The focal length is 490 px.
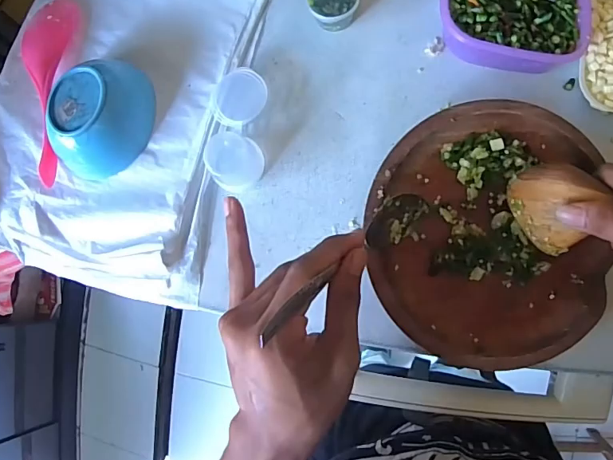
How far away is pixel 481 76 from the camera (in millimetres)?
360

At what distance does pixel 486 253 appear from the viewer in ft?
1.09

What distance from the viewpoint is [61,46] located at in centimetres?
38.4

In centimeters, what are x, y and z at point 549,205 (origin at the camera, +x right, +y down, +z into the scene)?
(15.4, -1.5, 28.7)

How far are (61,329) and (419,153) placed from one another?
1.22 m

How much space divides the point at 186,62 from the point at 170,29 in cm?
3.7

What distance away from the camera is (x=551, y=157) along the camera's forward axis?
1.078 ft

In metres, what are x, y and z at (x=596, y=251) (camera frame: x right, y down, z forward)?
(0.217, 0.018, 0.323)

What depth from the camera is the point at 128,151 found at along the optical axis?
0.38m

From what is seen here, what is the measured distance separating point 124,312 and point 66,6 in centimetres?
122.4

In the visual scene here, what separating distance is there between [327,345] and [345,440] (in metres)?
0.22

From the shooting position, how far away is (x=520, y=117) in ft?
1.08

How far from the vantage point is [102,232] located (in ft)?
1.25

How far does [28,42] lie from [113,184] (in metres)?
0.18

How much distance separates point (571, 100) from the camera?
13.84 inches

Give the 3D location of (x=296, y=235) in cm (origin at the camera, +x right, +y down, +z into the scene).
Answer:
(-0.8, 0.5, 37.1)

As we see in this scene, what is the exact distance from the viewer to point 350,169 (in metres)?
0.37
